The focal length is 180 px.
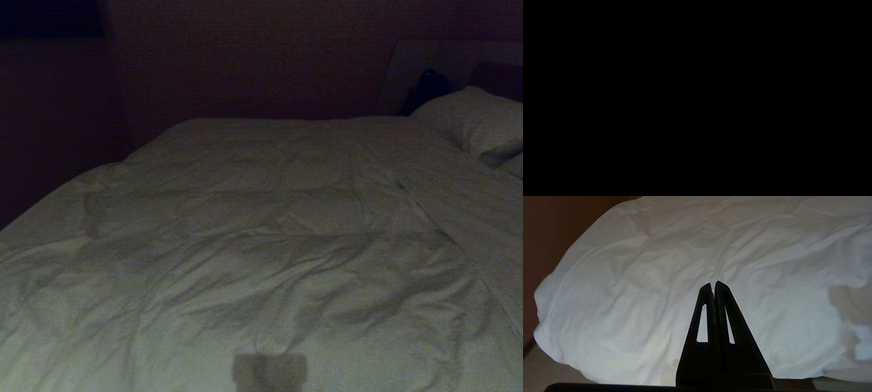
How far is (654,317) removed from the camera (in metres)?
0.423

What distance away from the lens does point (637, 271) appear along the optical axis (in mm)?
484

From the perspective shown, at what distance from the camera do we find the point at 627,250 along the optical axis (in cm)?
56.2

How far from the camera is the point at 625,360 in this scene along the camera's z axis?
0.483 meters

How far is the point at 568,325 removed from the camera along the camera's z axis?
491 mm

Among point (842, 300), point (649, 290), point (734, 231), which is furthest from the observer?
point (734, 231)

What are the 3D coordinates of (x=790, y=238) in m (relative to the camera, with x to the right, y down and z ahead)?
(0.253, -0.160, 0.481)

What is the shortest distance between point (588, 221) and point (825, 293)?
179.4cm

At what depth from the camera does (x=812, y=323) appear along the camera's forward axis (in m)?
0.352

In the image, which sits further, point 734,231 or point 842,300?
point 734,231

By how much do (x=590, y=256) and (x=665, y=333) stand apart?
0.380 metres

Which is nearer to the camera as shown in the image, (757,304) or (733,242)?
(757,304)

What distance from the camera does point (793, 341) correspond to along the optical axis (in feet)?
1.188

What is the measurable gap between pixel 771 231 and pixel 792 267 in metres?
0.150

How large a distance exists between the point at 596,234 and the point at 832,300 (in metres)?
0.764

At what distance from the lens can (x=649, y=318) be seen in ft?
1.399

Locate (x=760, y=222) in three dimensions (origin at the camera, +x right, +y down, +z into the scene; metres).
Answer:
(0.202, -0.239, 0.570)

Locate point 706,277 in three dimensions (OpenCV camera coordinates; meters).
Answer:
(0.021, -0.046, 0.432)

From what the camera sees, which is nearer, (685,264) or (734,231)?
(685,264)

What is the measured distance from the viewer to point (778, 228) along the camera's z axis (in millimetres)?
516

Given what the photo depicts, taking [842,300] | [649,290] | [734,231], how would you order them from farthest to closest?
[734,231]
[649,290]
[842,300]

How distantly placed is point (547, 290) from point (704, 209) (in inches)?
24.89

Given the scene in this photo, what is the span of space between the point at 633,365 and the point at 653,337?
0.129 meters
